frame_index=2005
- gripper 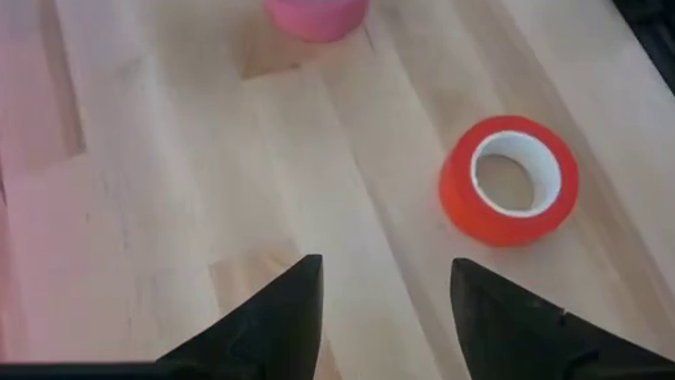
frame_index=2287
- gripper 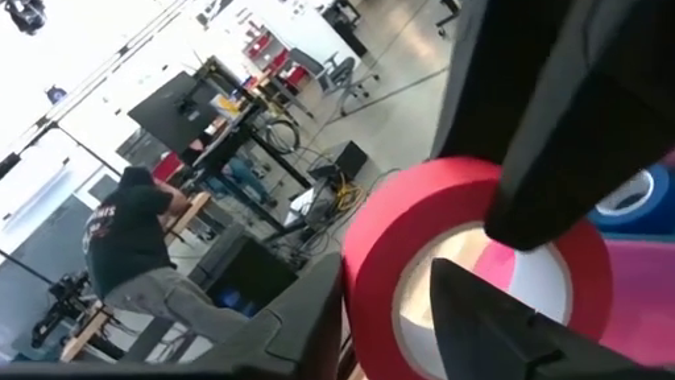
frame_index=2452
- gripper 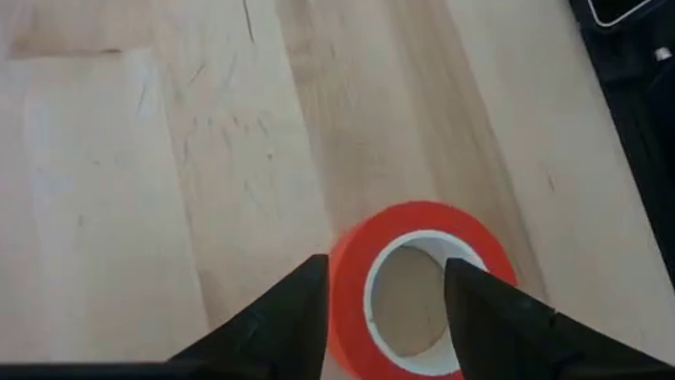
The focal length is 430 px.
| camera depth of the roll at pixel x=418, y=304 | 15.0 cm |
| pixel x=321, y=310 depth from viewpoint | 9.0 cm |
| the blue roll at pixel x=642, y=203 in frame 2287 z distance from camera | 28.5 cm |
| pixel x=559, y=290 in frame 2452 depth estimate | 16.5 cm |
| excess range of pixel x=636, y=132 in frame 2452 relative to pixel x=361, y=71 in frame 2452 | 2.5 cm |
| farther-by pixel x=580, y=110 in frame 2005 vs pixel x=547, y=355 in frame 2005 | 17.5 cm |
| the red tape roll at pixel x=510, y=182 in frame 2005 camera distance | 22.3 cm |
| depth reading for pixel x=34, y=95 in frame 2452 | 13.7 cm |
